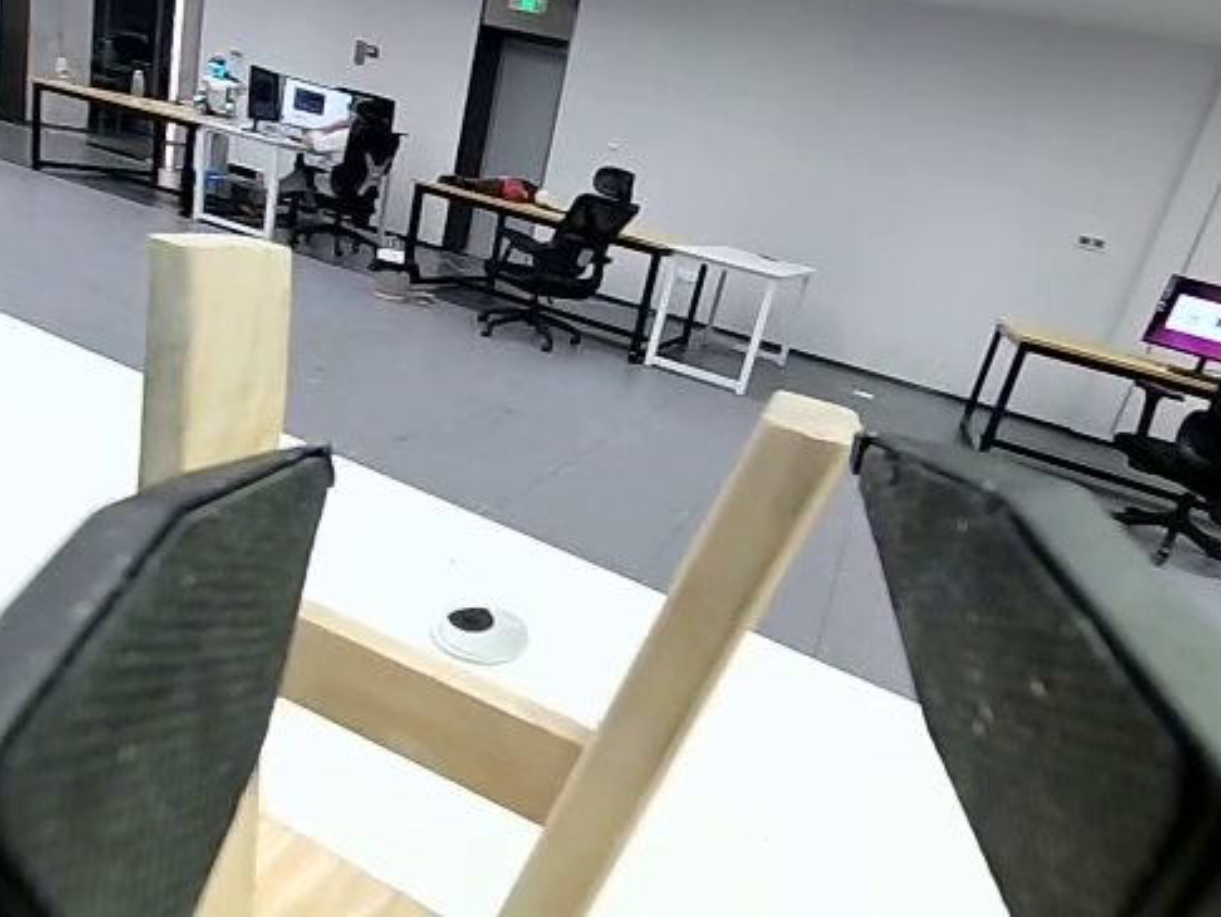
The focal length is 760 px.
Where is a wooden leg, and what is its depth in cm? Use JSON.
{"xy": [765, 513], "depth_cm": 14.9}
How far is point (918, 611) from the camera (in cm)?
8.3
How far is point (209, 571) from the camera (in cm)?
7.2
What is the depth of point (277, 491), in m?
0.085
